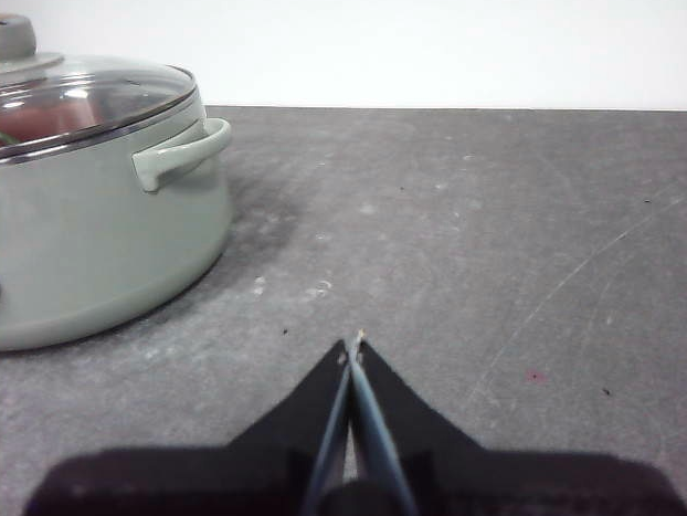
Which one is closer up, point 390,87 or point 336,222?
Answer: point 336,222
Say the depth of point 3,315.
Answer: approx. 29.7 cm
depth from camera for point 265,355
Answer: approx. 31.9 cm
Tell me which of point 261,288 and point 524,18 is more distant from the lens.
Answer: point 524,18
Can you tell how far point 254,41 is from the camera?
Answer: approx. 78.7 cm
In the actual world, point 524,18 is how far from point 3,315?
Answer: approx. 66.3 cm
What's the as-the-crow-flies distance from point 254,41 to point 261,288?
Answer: approx. 55.0 cm
